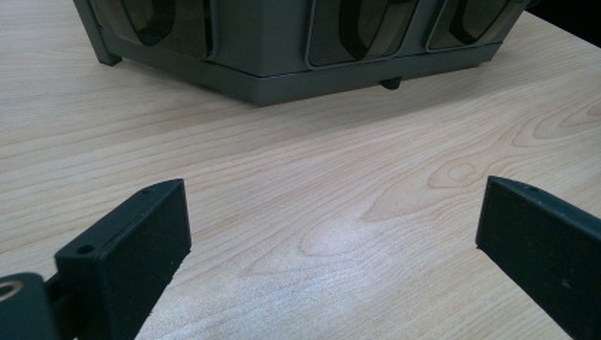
How far away does pixel x=542, y=258 sit from the point where this was shot? Roughly is fine. Answer: 73 mm, roughly.
depth of pixel x=474, y=193
Roughly is fine. Answer: It's 219 mm away.
Distance of pixel x=542, y=258 relative to pixel x=376, y=187? Roughly is fine. Answer: Just about 138 mm.
Which has more distance from the camera: pixel x=97, y=186 or pixel x=562, y=268? Answer: Pixel x=97, y=186, it's more distant.
Which one is more in the foreground, pixel x=451, y=106 or pixel x=376, y=187? Answer: I'd say pixel x=376, y=187.
Is pixel x=485, y=170 more than 470 mm from where the picture was taken? (Y/N) Answer: N
